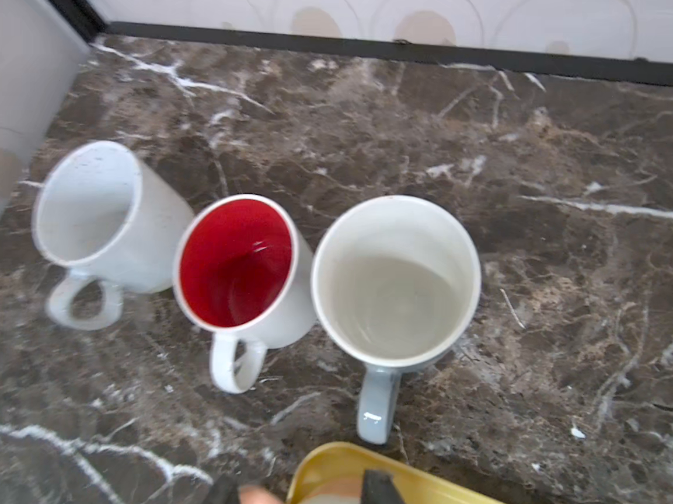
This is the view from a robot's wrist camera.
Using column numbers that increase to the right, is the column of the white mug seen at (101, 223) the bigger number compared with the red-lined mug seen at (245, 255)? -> no
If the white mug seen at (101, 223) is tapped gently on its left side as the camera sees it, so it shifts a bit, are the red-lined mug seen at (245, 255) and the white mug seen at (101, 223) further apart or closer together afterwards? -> closer together
